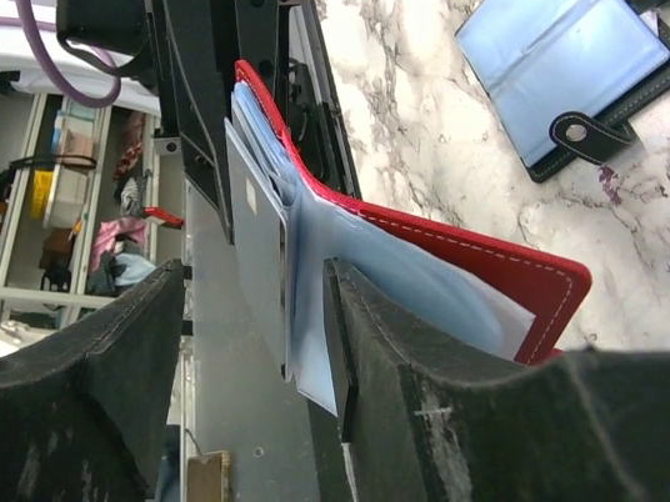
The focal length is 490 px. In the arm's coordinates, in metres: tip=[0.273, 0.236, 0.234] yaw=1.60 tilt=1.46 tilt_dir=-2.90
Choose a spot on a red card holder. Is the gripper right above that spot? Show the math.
Red card holder: at (550, 284)
Spot straight below the gripper: (288, 275)
Error right in the image ≈ 0.053 m
Error up in the image ≈ -0.012 m
Image right, in the arm's axes = (cos(yaw), sin(yaw)) = (cos(1.60), sin(1.60)) = (-0.029, 1.000)
Image up, in the arm's axes = (-sin(yaw), cos(yaw)) = (-1.000, -0.029)
Move = error right × image right + error up × image up = 0.053 × (-0.029, 1.000) + (-0.012) × (-1.000, -0.029) = (0.010, 0.053) m
Goal = tip + move = (0.273, 0.236) + (0.010, 0.053) = (0.283, 0.289) m
Distance to move = √(0.010² + 0.053²) = 0.054 m
Lined up (within 0.02 m)? 0.054 ≥ 0.02, so no
